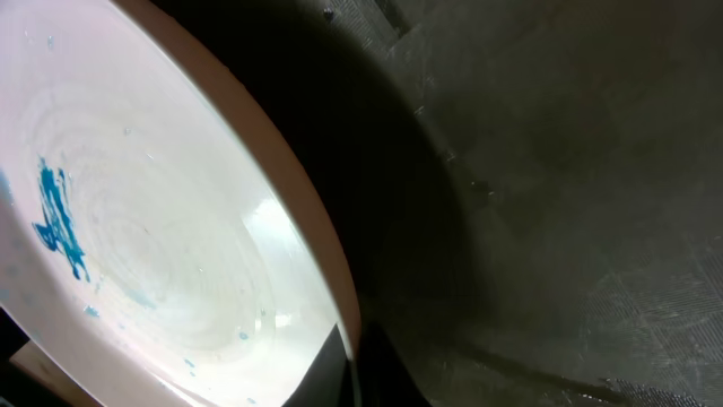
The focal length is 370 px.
Measured from the camera, pixel (578, 78) is 6.2cm away.
Pixel (447, 318) appears at a camera distance of 9.8cm.
In this image, the depth of pixel (462, 388) is roughly 10.7cm.
From the lens, pixel (182, 258) is about 11.6cm away.
Pixel (407, 53) is at a depth of 7.2cm.
The distance from the camera to pixel (700, 336) comes out to 7.3cm.
The Euclidean distance from pixel (447, 318) to pixel (182, 258) measures 8.3cm.
Pixel (696, 216) sits 6.4cm from the camera.
